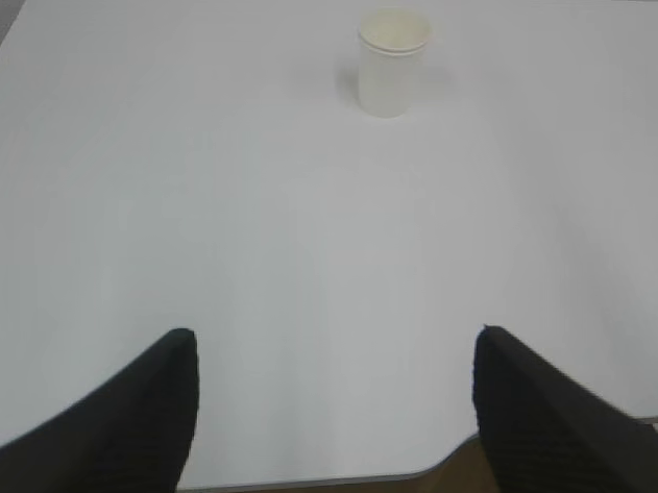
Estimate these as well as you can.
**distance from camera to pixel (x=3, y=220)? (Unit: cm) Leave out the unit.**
43.7

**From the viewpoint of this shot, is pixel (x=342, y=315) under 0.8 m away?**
yes

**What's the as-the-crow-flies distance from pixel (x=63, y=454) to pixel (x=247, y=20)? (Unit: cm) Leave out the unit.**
65.2

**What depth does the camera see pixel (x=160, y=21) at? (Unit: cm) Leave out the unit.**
62.7

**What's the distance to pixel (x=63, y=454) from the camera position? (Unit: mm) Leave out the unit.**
70

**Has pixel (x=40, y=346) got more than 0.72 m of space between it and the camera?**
no

